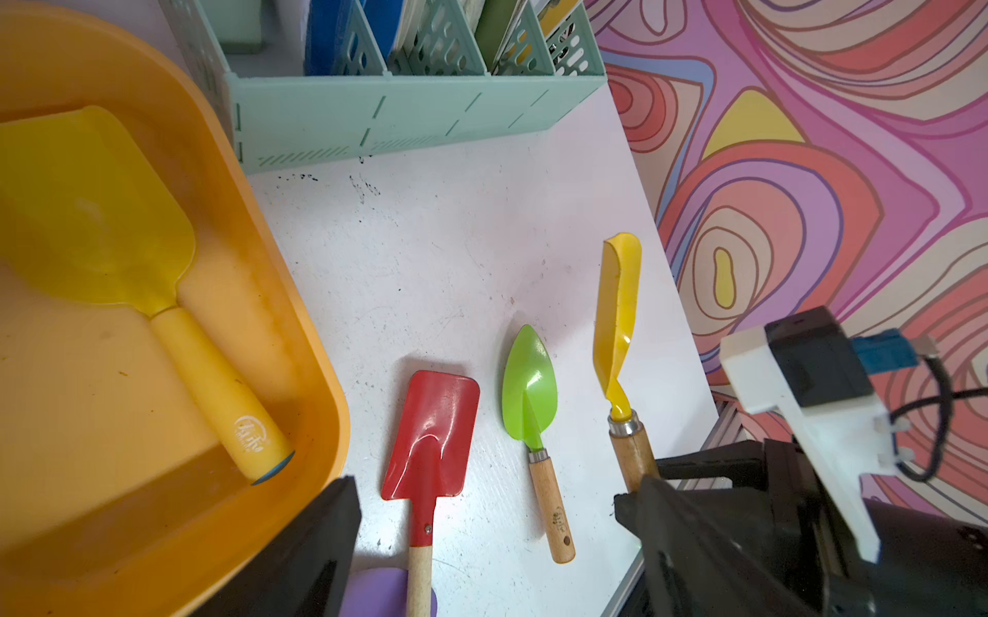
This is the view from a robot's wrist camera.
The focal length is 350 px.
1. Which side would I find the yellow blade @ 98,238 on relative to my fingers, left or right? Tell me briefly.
Left.
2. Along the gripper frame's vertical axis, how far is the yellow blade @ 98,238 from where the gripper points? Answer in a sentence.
The TCP, moving up or down in the gripper frame to center on the yellow blade @ 98,238, needs to go 37 mm up.
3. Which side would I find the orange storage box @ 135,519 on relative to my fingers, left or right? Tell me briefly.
Left.
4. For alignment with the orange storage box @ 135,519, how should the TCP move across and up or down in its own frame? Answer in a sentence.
Shift 187 mm to the left and 87 mm down.
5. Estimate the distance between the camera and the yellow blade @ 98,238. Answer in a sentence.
I'd say 172 mm.
